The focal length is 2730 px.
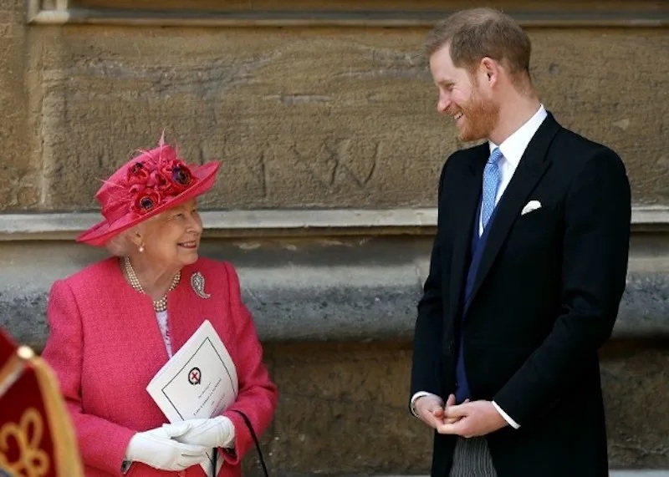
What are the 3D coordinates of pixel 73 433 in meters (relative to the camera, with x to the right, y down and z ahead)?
(-0.36, 0.27, 3.78)

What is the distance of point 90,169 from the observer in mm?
8773

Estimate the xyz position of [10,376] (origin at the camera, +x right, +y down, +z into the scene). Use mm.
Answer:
(-436, 186, 3676)

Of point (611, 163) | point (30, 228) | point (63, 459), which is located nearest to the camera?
point (63, 459)

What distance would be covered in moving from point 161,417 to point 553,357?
1.22 meters

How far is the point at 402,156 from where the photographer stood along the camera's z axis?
9039 mm

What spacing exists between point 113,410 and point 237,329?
0.50 meters

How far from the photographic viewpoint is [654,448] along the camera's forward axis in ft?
29.9

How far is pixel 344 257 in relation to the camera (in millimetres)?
8961

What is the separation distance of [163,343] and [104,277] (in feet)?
0.73

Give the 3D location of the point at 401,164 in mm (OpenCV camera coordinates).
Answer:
(223, -246, 9039)

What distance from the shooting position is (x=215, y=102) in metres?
8.87

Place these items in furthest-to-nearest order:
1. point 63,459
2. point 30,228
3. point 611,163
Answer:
point 30,228
point 611,163
point 63,459

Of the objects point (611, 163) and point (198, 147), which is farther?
point (198, 147)

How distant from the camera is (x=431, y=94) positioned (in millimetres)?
9055

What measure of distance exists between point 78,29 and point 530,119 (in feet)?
9.31

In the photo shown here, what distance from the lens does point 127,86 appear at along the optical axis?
8781mm

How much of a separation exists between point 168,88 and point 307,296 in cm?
81

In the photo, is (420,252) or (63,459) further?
(420,252)

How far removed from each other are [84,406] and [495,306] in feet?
3.85

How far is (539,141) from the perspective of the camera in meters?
6.16

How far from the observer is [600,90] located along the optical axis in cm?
912

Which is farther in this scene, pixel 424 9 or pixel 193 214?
pixel 424 9
